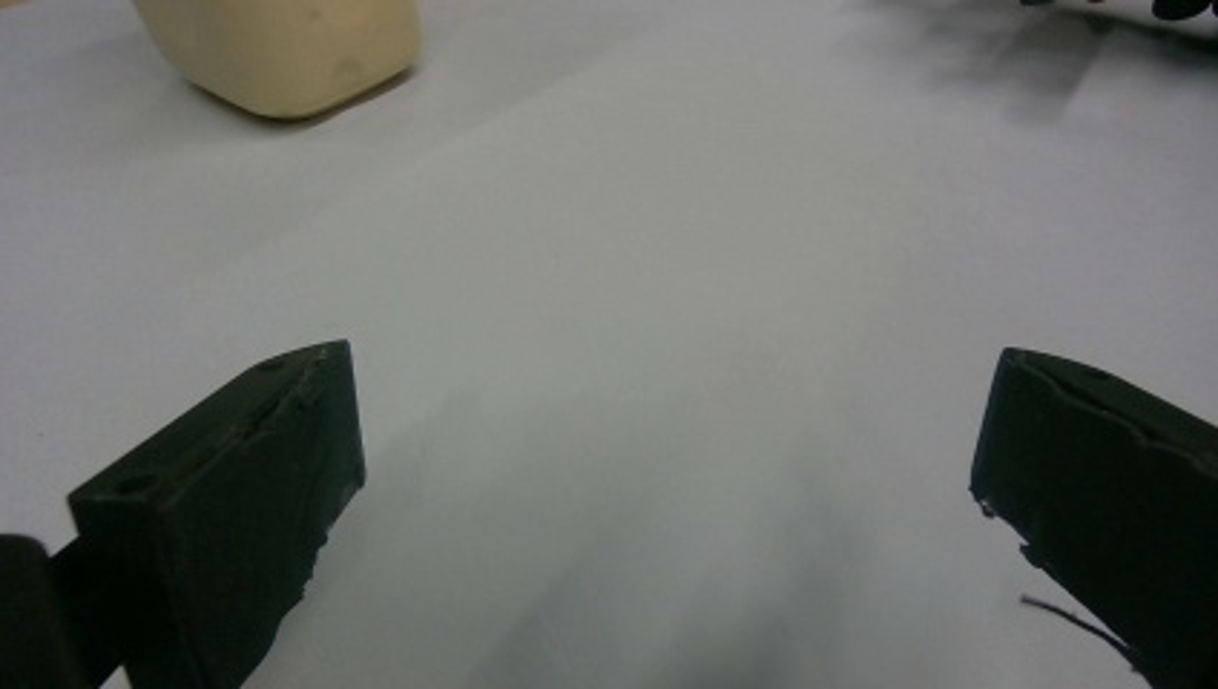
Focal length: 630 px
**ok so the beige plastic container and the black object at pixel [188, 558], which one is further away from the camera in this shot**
beige plastic container

